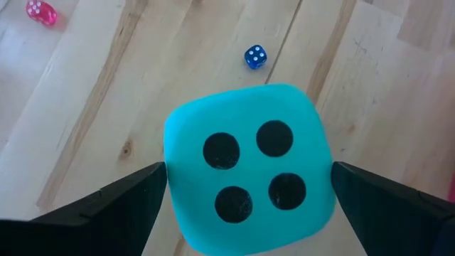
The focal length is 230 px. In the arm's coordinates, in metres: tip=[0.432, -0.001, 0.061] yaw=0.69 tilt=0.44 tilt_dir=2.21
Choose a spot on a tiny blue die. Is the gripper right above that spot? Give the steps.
Tiny blue die: at (254, 54)
Where the gripper would land: (250, 169)
Gap right in the image ≈ 0.011 m
Gap up in the image ≈ 0.084 m
Image right, in the arm's axes = (cos(yaw), sin(yaw)) = (cos(0.69), sin(0.69)) = (0.771, 0.637)
Image up, in the arm's axes = (-sin(yaw), cos(yaw)) = (-0.637, 0.771)
Move = gap right × image right + gap up × image up = 0.011 × (0.771, 0.637) + 0.084 × (-0.637, 0.771) = (-0.045, 0.072) m
Goal = tip + move = (0.432, -0.001) + (-0.045, 0.072) = (0.387, 0.071) m
Length of the move = √((-0.045)² + 0.072²) = 0.085 m
Lined up (within 0.02 m)? 0.085 ≥ 0.02, so no
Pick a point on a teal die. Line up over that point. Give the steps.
Teal die: at (249, 158)
Where the gripper would land: (250, 169)
Gap right in the image ≈ -0.001 m
Gap up in the image ≈ 0.006 m
Image right, in the arm's axes = (cos(yaw), sin(yaw)) = (cos(0.69), sin(0.69)) = (0.771, 0.637)
Image up, in the arm's axes = (-sin(yaw), cos(yaw)) = (-0.637, 0.771)
Move = gap right × image right + gap up × image up = -0.001 × (0.771, 0.637) + 0.006 × (-0.637, 0.771) = (-0.005, 0.004) m
Goal = tip + move = (0.432, -0.001) + (-0.005, 0.004) = (0.427, 0.003) m
Length of the move = √((-0.005)² + 0.004²) = 0.006 m
Lined up already (within 0.02 m)? 0.006 < 0.02, so yes
